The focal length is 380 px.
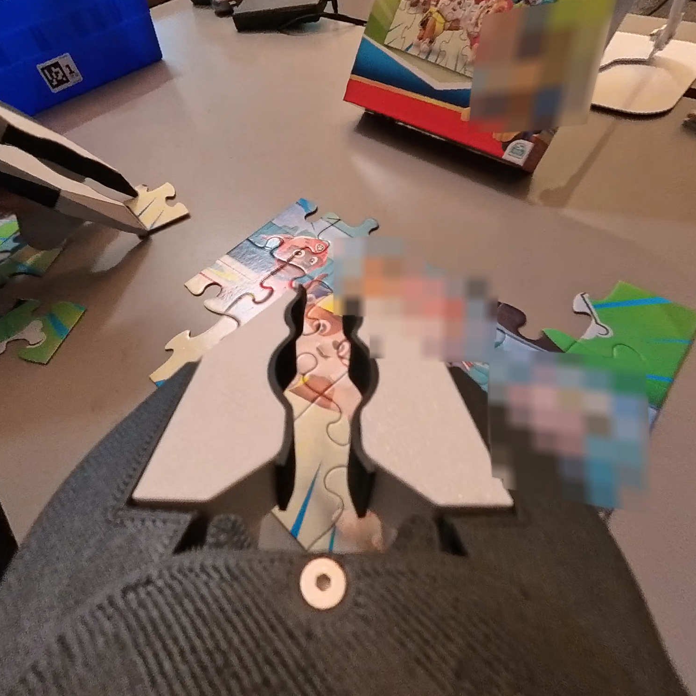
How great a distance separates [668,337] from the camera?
8.59 inches

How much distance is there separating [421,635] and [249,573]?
0.075 feet

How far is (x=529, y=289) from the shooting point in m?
0.241

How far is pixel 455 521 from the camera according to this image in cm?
6.5

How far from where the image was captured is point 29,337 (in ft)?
0.778

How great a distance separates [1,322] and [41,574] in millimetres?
280

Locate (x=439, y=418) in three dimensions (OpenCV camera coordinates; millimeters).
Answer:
(19, 14, 82)

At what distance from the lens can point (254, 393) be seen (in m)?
0.085

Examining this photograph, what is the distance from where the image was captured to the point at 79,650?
44 millimetres

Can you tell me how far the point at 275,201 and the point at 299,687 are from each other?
30.8cm

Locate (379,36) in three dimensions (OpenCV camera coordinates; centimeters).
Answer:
(2.5, -26.7, 30.5)

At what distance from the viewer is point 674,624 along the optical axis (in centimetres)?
15.5

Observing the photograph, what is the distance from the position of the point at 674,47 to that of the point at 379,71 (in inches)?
12.74

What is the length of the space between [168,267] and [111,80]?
0.384m

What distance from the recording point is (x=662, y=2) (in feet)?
6.860

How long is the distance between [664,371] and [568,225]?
0.380ft

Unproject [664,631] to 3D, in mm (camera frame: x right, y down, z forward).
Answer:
(115, 103, 154)

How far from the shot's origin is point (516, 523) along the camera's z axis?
2.56 inches
